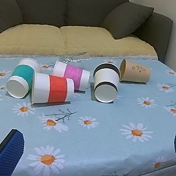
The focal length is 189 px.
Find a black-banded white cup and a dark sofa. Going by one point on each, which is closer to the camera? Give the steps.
Black-banded white cup: pixel (106, 82), depth ≈ 44.0 cm
Dark sofa: pixel (63, 21), depth ≈ 144.1 cm
Compare the depths: 44.0 < 144.1
Answer: black-banded white cup
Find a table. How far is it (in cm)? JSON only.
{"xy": [69, 149], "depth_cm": 30.3}
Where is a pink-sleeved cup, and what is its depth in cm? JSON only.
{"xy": [72, 73], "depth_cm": 46.4}
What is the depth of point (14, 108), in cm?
38.2
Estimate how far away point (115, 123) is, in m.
0.388
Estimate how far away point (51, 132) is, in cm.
33.8
